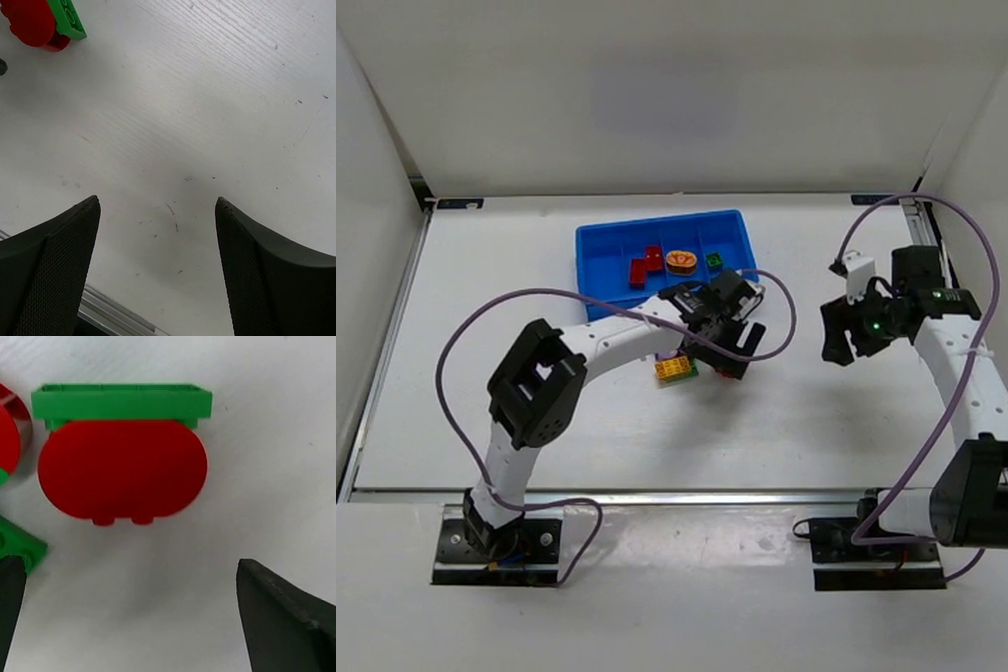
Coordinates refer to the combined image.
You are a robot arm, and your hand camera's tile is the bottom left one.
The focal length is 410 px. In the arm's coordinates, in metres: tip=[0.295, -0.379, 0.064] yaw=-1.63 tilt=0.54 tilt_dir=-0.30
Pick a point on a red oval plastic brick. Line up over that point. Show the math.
Red oval plastic brick: at (122, 468)
Spot straight below the gripper: (117, 521)
Gap right in the picture: about 0.000 m
Gap up in the picture: about 0.033 m
Picture right, in the arm's axes = (cos(yaw), sin(yaw)) = (cos(-1.63), sin(-1.63)) = (-0.059, -0.998)
Picture up, in the arm's axes = (-sin(yaw), cos(yaw)) = (0.998, -0.059)
Move = gap right * picture right + gap up * picture up = 0.000 * (-0.059, -0.998) + 0.033 * (0.998, -0.059) = (0.033, -0.002) m
Goal = tip + move = (0.295, -0.379) + (0.033, -0.002) = (0.328, -0.381) m
Length of the move = sqrt(0.033^2 + (-0.002)^2) = 0.033 m
Lined up already (within 0.02 m)? 0.033 >= 0.02, so no
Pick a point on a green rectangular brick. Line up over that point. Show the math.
Green rectangular brick: at (122, 403)
Spot straight below the gripper: (117, 521)
Gap right in the picture: about 0.001 m
Gap up in the picture: about 0.057 m
Picture right, in the arm's axes = (cos(yaw), sin(yaw)) = (cos(-1.63), sin(-1.63)) = (-0.059, -0.998)
Picture up, in the arm's axes = (-sin(yaw), cos(yaw)) = (0.998, -0.059)
Move = gap right * picture right + gap up * picture up = 0.001 * (-0.059, -0.998) + 0.057 * (0.998, -0.059) = (0.057, -0.004) m
Goal = tip + move = (0.295, -0.379) + (0.057, -0.004) = (0.352, -0.383) m
Length of the move = sqrt(0.057^2 + (-0.004)^2) = 0.057 m
Lined up already (within 0.02 m)? 0.057 >= 0.02, so no
